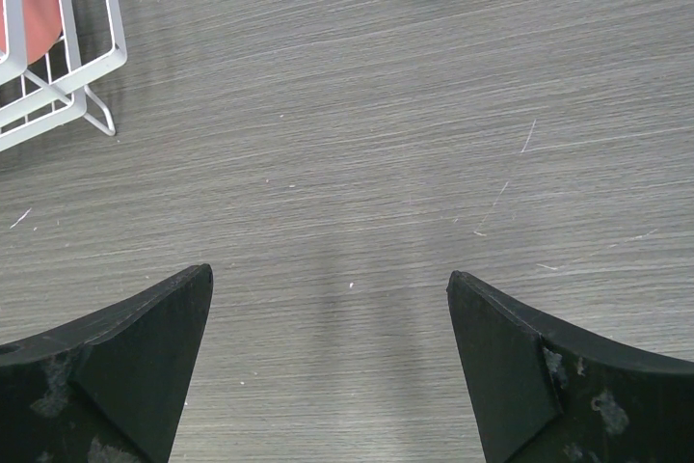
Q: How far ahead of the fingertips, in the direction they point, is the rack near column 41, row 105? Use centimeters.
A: About 19.8 centimeters, forward only.
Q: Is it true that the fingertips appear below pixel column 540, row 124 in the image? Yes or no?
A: Yes.
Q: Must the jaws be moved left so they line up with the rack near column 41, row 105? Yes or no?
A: yes
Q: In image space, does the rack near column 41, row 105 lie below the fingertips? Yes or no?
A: No.
